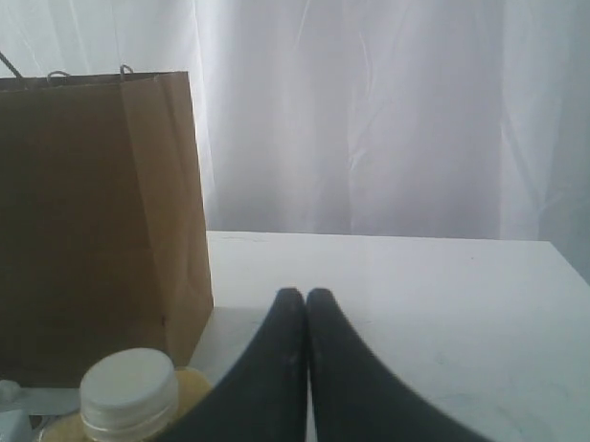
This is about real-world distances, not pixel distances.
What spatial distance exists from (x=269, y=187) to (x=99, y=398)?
663 millimetres

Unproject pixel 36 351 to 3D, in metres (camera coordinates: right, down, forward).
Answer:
(-0.229, 0.116, 0.429)

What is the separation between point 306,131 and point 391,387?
2.428ft

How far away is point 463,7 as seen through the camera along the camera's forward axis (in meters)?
0.683

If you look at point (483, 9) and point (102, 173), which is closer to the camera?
point (102, 173)

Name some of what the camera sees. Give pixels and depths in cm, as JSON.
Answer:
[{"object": "bag", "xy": [96, 220], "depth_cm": 36.6}, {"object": "white curtain", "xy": [374, 105], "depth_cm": 75.9}]

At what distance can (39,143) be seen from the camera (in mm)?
335

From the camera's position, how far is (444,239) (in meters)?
0.751

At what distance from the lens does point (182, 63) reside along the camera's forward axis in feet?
2.577

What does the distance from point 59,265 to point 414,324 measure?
1.176 feet

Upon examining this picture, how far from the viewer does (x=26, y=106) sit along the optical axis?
322mm

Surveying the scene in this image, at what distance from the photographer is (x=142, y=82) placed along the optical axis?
347 mm

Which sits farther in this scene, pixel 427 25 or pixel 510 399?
pixel 427 25

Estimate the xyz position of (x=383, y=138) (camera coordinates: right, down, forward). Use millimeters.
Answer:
(147, -138, 778)

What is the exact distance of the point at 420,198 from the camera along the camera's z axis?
0.810m

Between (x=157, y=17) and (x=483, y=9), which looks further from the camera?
(x=157, y=17)

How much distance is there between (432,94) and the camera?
0.738 meters

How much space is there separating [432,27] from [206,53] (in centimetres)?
35.8
